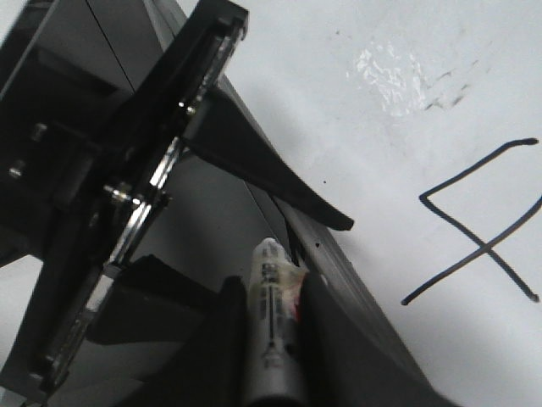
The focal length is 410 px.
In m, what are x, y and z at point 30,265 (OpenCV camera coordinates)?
(-0.243, 0.071, 0.417)

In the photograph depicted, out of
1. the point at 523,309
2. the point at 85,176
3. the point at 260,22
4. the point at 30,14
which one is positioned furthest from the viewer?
the point at 260,22

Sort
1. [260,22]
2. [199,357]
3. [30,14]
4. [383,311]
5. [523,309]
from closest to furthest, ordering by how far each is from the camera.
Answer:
[199,357] → [30,14] → [523,309] → [383,311] → [260,22]

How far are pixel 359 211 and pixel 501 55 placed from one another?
4.15 inches

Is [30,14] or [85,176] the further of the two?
[30,14]

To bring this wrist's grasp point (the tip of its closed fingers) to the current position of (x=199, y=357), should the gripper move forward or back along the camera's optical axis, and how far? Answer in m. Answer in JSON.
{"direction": "back", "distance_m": 0.043}

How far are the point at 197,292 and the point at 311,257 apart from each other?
0.377 feet

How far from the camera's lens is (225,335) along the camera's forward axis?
81 millimetres

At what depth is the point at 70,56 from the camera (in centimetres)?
14.3

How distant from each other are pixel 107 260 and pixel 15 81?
0.206 feet

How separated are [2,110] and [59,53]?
0.032 meters

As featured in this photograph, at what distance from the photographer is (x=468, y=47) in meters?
0.206

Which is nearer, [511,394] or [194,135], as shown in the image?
[194,135]

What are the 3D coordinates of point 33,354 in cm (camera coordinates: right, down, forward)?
(-7.7, 5.1, 13.4)

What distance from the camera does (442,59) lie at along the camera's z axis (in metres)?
0.214

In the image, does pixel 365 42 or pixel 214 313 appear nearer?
pixel 214 313

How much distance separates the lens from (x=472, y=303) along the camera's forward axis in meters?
0.201

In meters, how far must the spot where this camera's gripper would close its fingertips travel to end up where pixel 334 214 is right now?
0.048

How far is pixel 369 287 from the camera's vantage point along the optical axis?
23.8cm

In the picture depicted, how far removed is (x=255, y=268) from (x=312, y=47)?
0.610ft

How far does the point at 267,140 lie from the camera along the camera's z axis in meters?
0.299

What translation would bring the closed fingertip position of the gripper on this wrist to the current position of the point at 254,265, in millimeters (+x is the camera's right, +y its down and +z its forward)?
(-7, -8, 20)

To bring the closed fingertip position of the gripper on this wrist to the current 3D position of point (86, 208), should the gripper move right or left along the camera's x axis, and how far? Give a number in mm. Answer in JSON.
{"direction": "left", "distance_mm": 59}

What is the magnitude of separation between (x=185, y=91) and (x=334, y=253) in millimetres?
148

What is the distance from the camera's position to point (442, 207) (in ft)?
0.695

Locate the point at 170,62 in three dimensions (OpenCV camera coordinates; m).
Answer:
(-0.034, -0.044, 0.138)

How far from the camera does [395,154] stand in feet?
0.754
